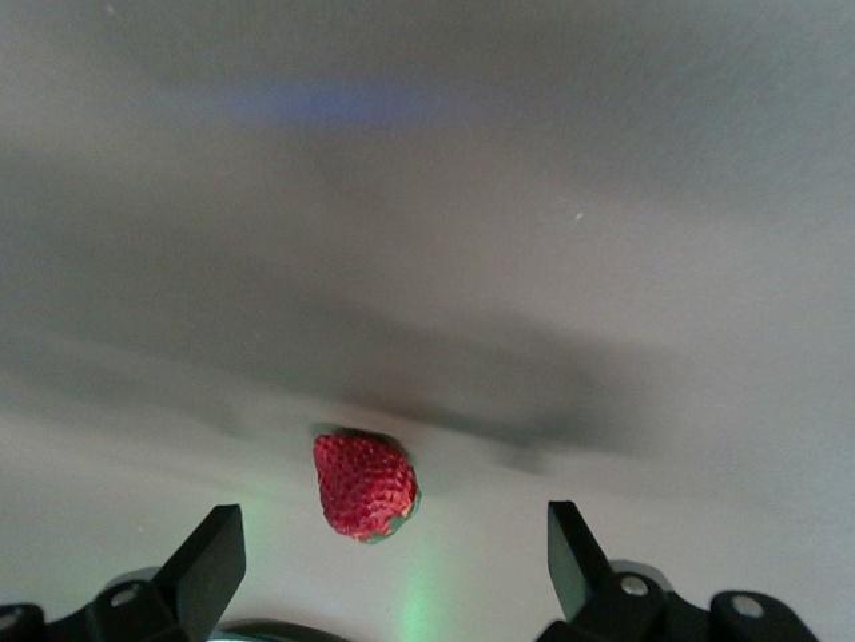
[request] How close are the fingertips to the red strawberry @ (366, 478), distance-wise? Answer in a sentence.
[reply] That's about 0.015 meters.
